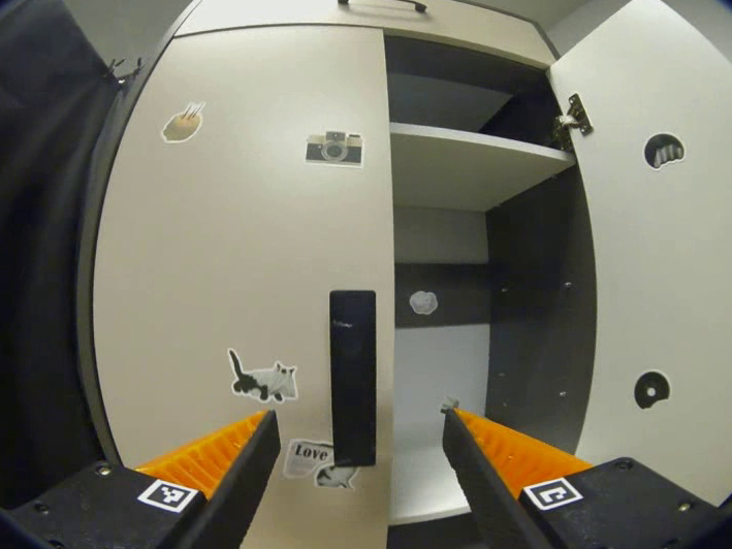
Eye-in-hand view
please estimate depth for the pale shelf seen at (470,162)
[millimetres] A rough figure will do. Format: JSON Answer: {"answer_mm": 352}
The surface at (511,278) is how far from the camera? [millimetres] A rough figure will do. Format: JSON Answer: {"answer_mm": 492}
how far the surface at (396,87) from the pale shelf seen at (470,162)
[millimetres] A rough figure will do. Format: JSON Answer: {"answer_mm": 180}
With the surface at (585,97) as zero, what's the depth of the surface at (530,84)? [millimetres] A rough figure will do. Format: JSON Answer: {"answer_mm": 95}
please estimate depth for the surface at (378,166)
[millimetres] A rough figure will do. Format: JSON Answer: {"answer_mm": 245}
Is it the surface at (396,87) or the surface at (164,301) that's closer to the camera? Format: JSON Answer: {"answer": "surface at (164,301)"}
In this picture, how far from the camera is the surface at (217,110)? [millimetres] A rough figure will do. Format: JSON Answer: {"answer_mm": 229}
